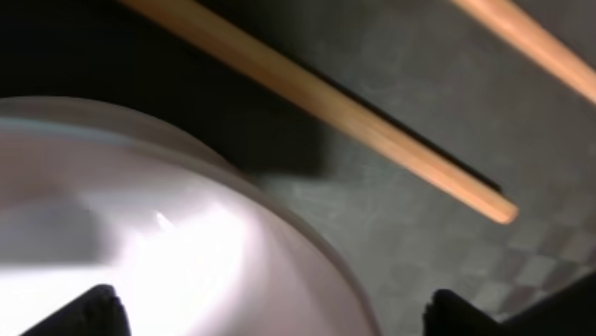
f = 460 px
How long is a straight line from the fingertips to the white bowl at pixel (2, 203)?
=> 6.0 centimeters in a straight line.
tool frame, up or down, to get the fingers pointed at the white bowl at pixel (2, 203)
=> It's up.
